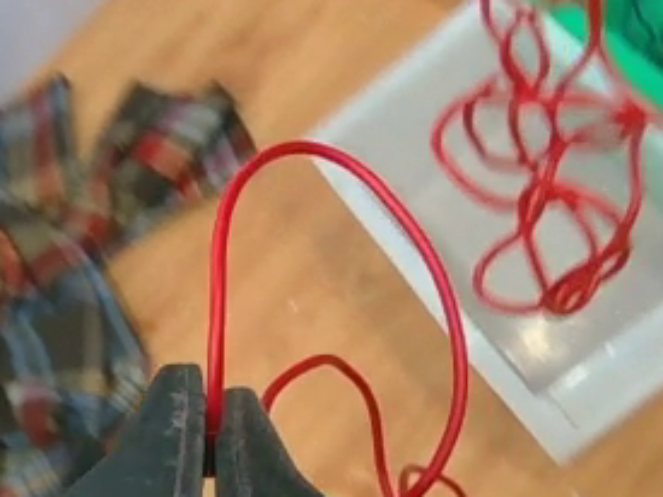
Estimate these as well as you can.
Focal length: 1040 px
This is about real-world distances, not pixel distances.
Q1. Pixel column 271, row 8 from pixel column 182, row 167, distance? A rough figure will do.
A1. around 0.12 metres

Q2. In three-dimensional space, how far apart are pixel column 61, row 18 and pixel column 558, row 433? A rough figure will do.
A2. around 0.48 metres

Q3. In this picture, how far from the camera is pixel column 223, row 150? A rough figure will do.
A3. around 0.62 metres

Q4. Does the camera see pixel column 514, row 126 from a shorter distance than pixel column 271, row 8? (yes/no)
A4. yes

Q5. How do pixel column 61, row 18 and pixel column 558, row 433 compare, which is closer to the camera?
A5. pixel column 558, row 433

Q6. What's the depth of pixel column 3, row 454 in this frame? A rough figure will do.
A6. around 0.57 metres

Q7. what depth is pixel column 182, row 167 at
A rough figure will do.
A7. around 0.62 metres

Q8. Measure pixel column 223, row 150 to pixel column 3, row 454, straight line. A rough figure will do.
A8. around 0.22 metres

